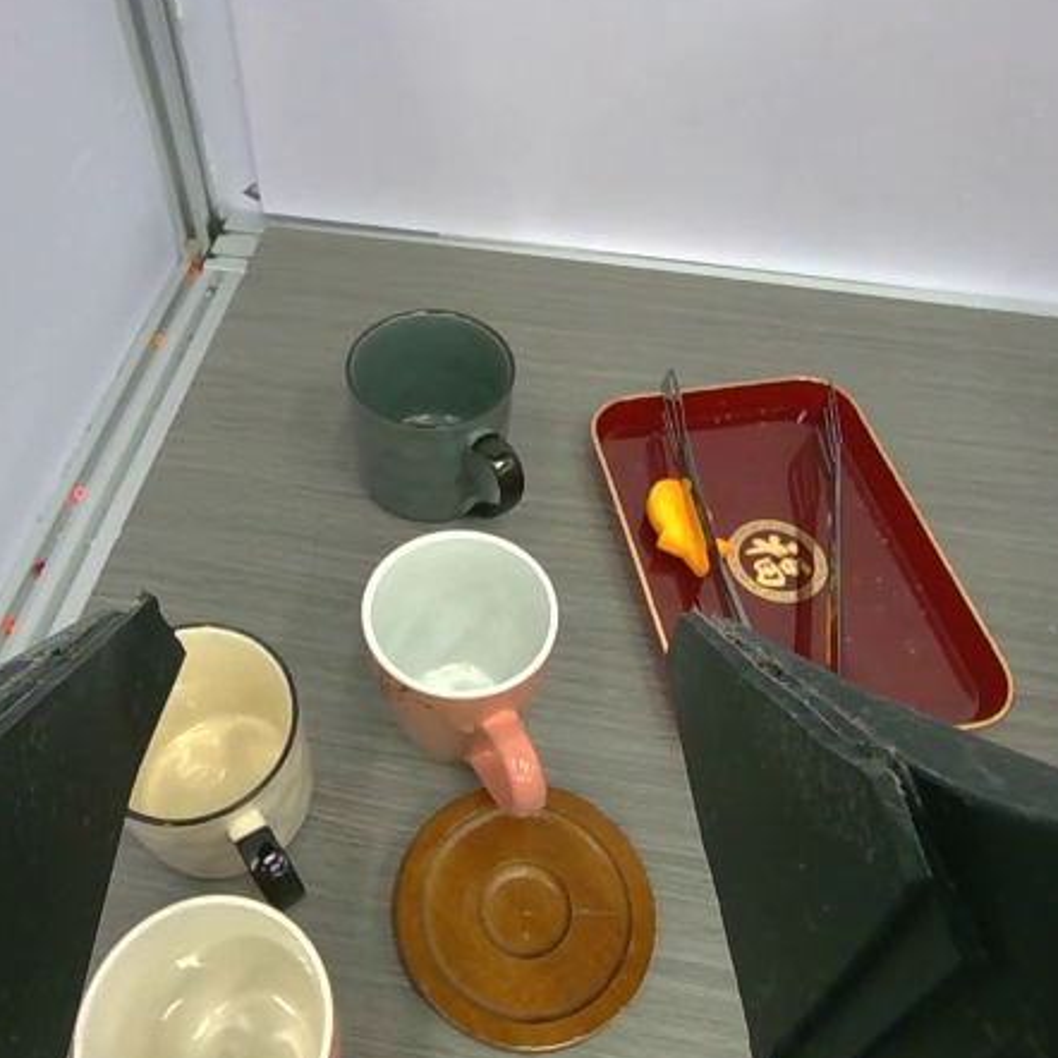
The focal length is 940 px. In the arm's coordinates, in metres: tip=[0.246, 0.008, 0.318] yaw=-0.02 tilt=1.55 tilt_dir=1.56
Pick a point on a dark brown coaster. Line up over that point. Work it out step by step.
Dark brown coaster: pixel (523, 915)
Going straight down, the gripper lands at: (429, 1023)
Offset right in the picture ≈ 0.040 m
Offset up in the picture ≈ 0.038 m
Picture right, in the arm's axes = (cos(yaw), sin(yaw)) = (cos(-0.02), sin(-0.02)) = (1.000, -0.020)
Picture up, in the arm's axes = (-sin(yaw), cos(yaw)) = (0.020, 1.000)
Move = offset right × picture right + offset up × picture up = 0.040 × (1.000, -0.020) + 0.038 × (0.020, 1.000) = (0.041, 0.037) m
Target = tip + move = (0.246, 0.008) + (0.041, 0.037) = (0.287, 0.045) m
Length of the move = √(0.041² + 0.037²) = 0.055 m
Lined up before moving (within 0.02 m)? 0.055 ≥ 0.02, so no
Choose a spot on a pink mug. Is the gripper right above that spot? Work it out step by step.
Pink mug: pixel (460, 609)
Going straight down, the gripper lands at: (429, 1023)
Offset right in the picture ≈ 0.015 m
Offset up in the picture ≈ 0.164 m
Picture right, in the arm's axes = (cos(yaw), sin(yaw)) = (cos(-0.02), sin(-0.02)) = (1.000, -0.020)
Picture up, in the arm's axes = (-sin(yaw), cos(yaw)) = (0.020, 1.000)
Move = offset right × picture right + offset up × picture up = 0.015 × (1.000, -0.020) + 0.164 × (0.020, 1.000) = (0.018, 0.164) m
Target = tip + move = (0.246, 0.008) + (0.018, 0.164) = (0.264, 0.172) m
Length of the move = √(0.018² + 0.164²) = 0.165 m
Lined up (within 0.02 m)? 0.165 ≥ 0.02, so no
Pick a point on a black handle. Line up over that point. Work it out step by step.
Black handle: pixel (274, 872)
Going straight down, the gripper lands at: (429, 1023)
Offset right in the picture ≈ -0.058 m
Offset up in the picture ≈ 0.039 m
Picture right, in the arm's axes = (cos(yaw), sin(yaw)) = (cos(-0.02), sin(-0.02)) = (1.000, -0.020)
Picture up, in the arm's axes = (-sin(yaw), cos(yaw)) = (0.020, 1.000)
Move = offset right × picture right + offset up × picture up = -0.058 × (1.000, -0.020) + 0.039 × (0.020, 1.000) = (-0.057, 0.040) m
Target = tip + move = (0.246, 0.008) + (-0.057, 0.040) = (0.189, 0.048) m
Length of the move = √((-0.057)² + 0.040²) = 0.070 m
Lined up before moving (within 0.02 m)? 0.070 ≥ 0.02, so no
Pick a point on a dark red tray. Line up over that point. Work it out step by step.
Dark red tray: pixel (922, 649)
Going straight down, the gripper lands at: (429, 1023)
Offset right in the picture ≈ 0.258 m
Offset up in the picture ≈ 0.172 m
Picture right, in the arm's axes = (cos(yaw), sin(yaw)) = (cos(-0.02), sin(-0.02)) = (1.000, -0.020)
Picture up, in the arm's axes = (-sin(yaw), cos(yaw)) = (0.020, 1.000)
Move = offset right × picture right + offset up × picture up = 0.258 × (1.000, -0.020) + 0.172 × (0.020, 1.000) = (0.261, 0.167) m
Target = tip + move = (0.246, 0.008) + (0.261, 0.167) = (0.507, 0.175) m
Length of the move = √(0.261² + 0.167²) = 0.310 m
Lined up before moving (within 0.02 m)? 0.310 ≥ 0.02, so no
